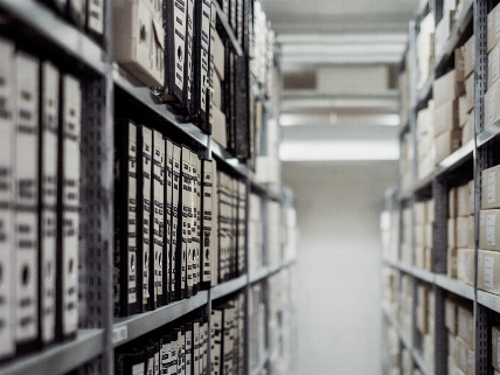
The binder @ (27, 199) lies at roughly 0.873 metres from the camera.
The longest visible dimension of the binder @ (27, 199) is 0.325 metres.
